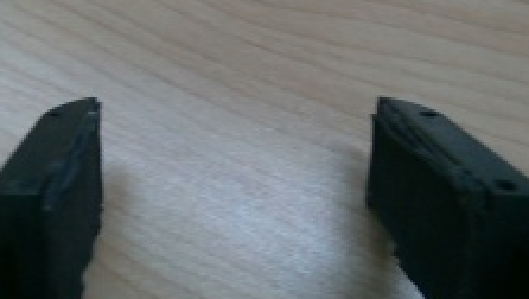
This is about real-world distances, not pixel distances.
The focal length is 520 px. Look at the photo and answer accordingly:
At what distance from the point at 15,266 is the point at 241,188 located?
57 mm

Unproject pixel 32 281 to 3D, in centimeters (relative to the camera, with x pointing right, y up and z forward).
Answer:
(-3.0, -1.7, 6.4)

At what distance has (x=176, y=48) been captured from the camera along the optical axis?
0.126 m

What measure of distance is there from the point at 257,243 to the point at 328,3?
65 mm

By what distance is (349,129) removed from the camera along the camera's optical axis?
0.399 feet

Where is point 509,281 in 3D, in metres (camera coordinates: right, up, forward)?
(0.031, -0.017, 0.073)

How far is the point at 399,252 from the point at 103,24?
8.8 centimetres

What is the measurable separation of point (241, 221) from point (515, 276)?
0.174 feet

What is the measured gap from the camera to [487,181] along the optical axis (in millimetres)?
71

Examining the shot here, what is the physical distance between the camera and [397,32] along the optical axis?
0.133 m

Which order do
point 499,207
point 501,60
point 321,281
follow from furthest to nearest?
point 501,60 > point 321,281 > point 499,207

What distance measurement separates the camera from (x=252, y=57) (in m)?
0.126

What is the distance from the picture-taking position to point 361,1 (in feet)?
0.445

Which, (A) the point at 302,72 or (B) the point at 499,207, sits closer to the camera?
(B) the point at 499,207

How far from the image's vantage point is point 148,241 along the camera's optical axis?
108 millimetres

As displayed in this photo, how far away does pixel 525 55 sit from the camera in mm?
133

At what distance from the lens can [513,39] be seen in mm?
135

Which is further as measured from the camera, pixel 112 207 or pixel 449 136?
pixel 112 207

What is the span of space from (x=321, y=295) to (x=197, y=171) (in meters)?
0.036

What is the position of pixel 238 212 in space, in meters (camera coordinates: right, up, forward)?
(-0.006, -0.013, 0.112)

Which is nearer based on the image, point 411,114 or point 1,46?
point 411,114

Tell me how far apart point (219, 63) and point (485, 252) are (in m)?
0.075

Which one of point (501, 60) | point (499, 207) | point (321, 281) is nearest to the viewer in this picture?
point (499, 207)
